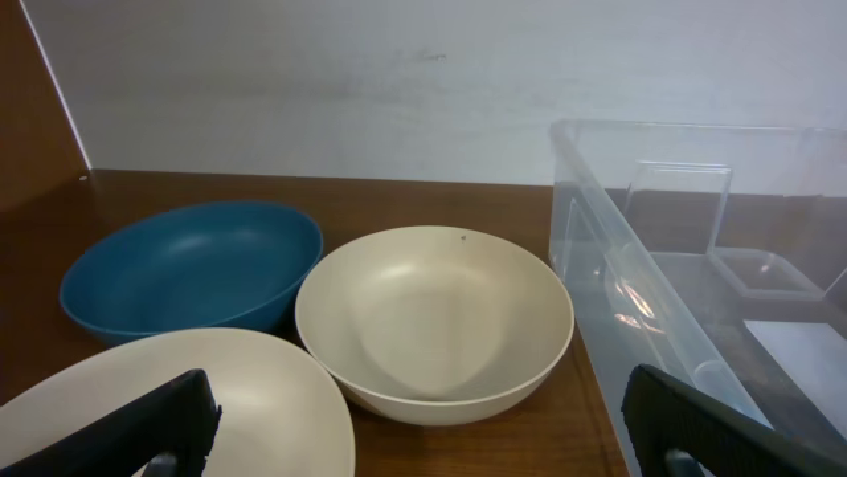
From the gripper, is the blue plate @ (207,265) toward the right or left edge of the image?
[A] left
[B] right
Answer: A
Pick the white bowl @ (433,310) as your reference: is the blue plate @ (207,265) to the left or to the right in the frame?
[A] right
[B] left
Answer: B
